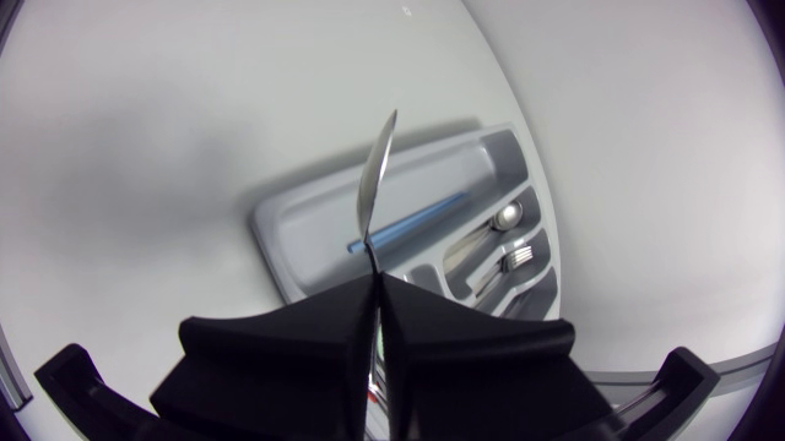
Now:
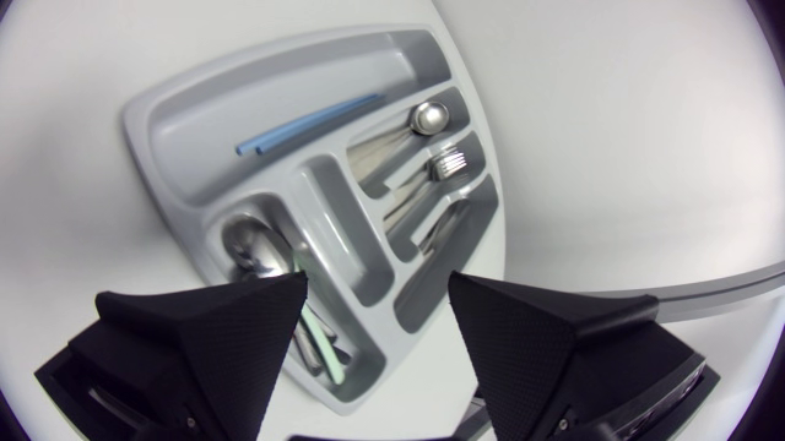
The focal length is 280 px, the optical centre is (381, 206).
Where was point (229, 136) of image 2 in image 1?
[342, 235]
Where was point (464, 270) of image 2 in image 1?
hidden
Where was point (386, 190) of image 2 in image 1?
[469, 291]
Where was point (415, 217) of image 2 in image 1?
[486, 308]
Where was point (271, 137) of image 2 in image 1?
[378, 239]
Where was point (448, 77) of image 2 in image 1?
[525, 177]
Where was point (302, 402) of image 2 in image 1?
out of view
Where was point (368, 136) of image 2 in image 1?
[455, 235]
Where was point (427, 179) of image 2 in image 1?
[499, 271]
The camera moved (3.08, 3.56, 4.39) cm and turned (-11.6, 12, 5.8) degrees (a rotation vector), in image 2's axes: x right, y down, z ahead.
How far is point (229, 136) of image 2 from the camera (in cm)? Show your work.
Match in image 1: (342, 235)
Lens distortion: too large to triangulate
Depth by eye ≈ 18.0 cm
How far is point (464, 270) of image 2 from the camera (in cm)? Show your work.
Match in image 1: hidden, so can't triangulate
Depth by eye ≈ 30.4 cm
